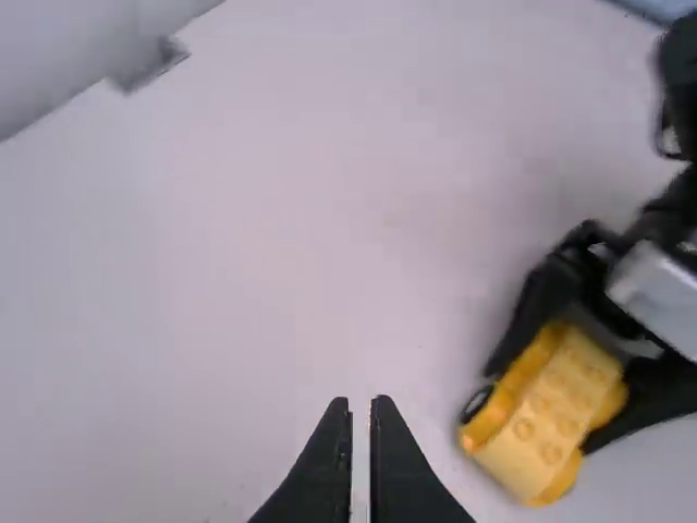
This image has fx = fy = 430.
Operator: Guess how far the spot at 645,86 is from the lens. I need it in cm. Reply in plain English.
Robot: I'd say 37.9cm.
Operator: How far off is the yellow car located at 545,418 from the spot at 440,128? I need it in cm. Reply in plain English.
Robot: Straight line: 23.1cm.
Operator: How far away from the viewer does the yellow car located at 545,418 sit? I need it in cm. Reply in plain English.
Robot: 21.6cm from the camera.
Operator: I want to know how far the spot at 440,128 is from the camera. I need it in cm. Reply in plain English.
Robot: About 34.4cm from the camera.
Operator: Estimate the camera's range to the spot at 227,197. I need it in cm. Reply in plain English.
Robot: It's about 30.5cm away.
